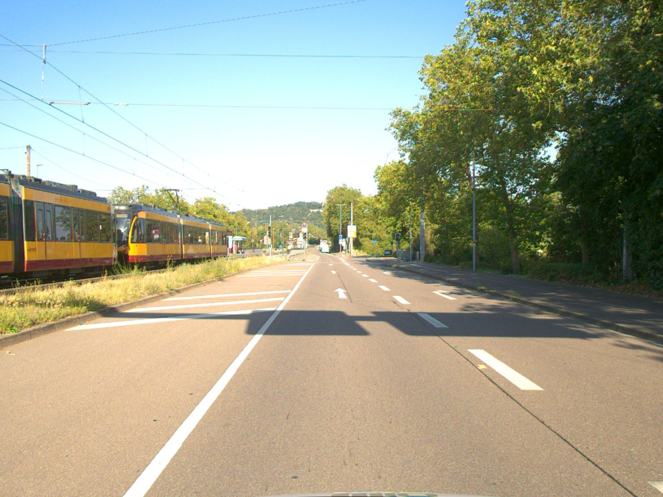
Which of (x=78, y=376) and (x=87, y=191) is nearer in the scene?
(x=78, y=376)

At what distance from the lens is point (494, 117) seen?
28861mm

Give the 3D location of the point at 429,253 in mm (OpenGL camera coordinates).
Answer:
(9672, -453, -65531)

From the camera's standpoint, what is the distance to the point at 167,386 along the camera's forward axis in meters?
7.20

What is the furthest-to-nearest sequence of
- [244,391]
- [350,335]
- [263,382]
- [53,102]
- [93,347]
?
[53,102], [350,335], [93,347], [263,382], [244,391]

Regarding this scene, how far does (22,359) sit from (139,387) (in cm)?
239

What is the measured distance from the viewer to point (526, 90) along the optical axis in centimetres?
2070

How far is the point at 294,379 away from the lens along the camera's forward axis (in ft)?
25.3

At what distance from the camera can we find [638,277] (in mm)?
21927

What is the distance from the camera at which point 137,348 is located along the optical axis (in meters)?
9.81

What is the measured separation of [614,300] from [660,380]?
11.5 m

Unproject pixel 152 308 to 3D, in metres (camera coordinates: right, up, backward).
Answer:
(-4.26, -1.37, -16.08)

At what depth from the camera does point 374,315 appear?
1536 centimetres

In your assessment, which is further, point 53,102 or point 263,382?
point 53,102

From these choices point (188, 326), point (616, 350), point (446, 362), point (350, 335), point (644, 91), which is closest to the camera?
point (446, 362)

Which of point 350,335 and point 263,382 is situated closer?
point 263,382

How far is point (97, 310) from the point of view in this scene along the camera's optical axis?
45.3 ft

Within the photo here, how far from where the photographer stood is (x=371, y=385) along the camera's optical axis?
293 inches

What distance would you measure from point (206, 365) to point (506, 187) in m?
30.0

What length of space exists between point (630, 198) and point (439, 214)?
35.3m

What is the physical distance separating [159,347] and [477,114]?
19291 millimetres

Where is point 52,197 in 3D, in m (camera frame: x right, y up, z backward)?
(-10.78, 1.87, -26.18)

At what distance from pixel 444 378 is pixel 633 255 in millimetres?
16471
